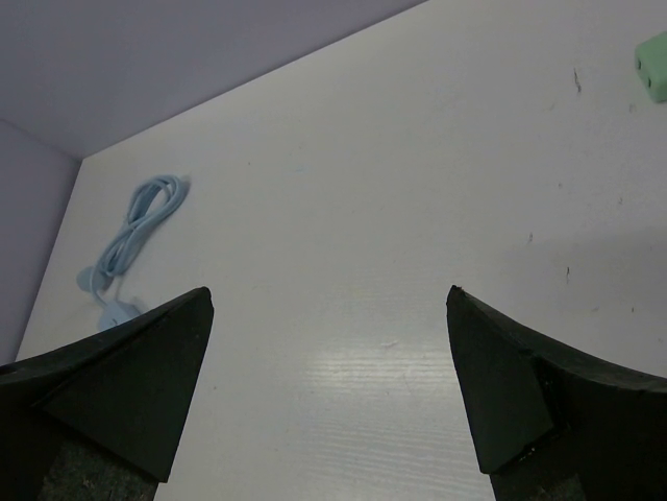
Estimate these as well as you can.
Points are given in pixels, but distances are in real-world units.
- d(the spot at 584,125, the spot at 536,455): 12 inches.
- depth reading for the spot at 584,125: 12 inches.
- the spot at 473,463 camera depth: 11 inches.
- nearer the camera, the spot at 569,166 or the spot at 536,455: The spot at 536,455.
- the spot at 291,437 observed depth: 14 inches.
